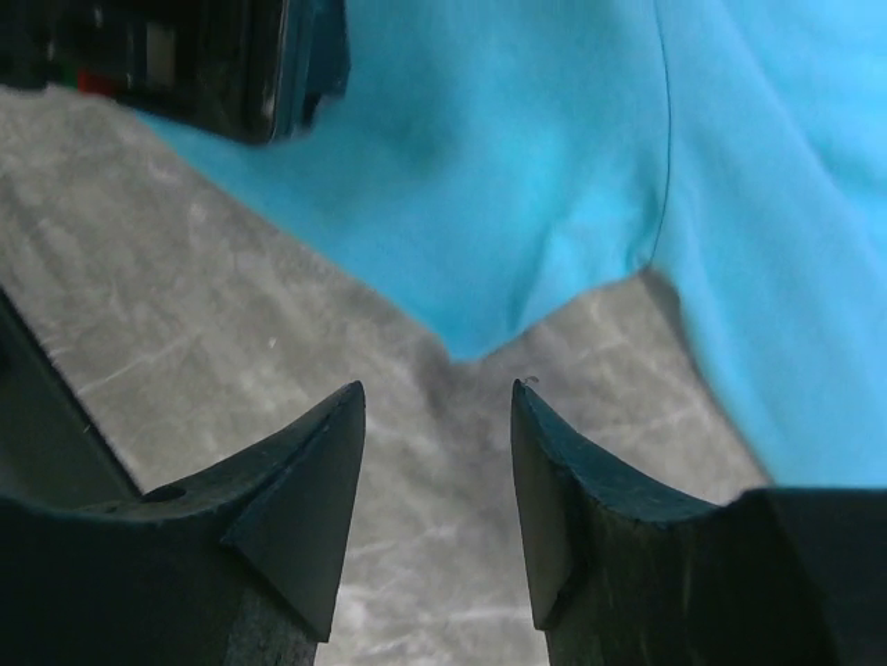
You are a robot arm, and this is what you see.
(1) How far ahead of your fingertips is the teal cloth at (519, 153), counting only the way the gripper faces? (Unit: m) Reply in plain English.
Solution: To be level with the teal cloth at (519, 153), the gripper must still advance 0.069 metres.
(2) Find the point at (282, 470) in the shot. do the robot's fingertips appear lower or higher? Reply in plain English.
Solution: The robot's fingertips are higher in the shot.
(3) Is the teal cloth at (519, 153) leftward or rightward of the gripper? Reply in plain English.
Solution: To center on the teal cloth at (519, 153), the arm must translate right.
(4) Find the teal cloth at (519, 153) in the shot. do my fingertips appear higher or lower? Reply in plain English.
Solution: The fingertips are lower in the shot.
